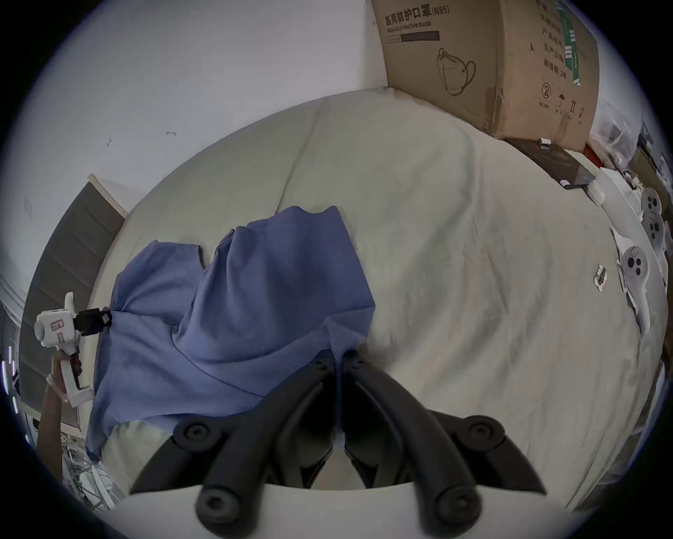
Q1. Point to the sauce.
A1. I'd need a view that shows the sauce, and this one doesn't.

Q2. Next: depth of point (501, 194) minus depth of point (198, 335). In cm, please.
A2. 2.9 centimeters

Q3. What depth does the camera see point (295, 163) at? In cm, please.
A3. 28.6 centimeters

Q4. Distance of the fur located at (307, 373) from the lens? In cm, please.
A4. This photo doesn't show any fur.

Q5. please estimate depth for the blue cloth located at (247, 309)
In cm, please.
A5. 15.2 centimeters

